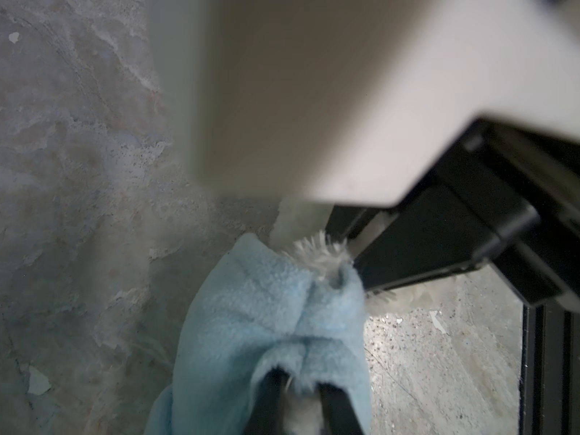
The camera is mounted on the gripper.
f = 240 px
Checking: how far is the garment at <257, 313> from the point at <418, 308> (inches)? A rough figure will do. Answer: 7 inches
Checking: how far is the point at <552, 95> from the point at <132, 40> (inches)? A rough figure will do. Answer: 10 inches
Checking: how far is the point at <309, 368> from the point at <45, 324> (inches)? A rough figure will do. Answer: 9 inches
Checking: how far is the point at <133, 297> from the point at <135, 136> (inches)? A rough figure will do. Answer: 5 inches
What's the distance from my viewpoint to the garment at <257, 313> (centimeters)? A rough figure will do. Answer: 8 centimeters
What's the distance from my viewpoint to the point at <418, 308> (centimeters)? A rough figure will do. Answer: 21 centimeters
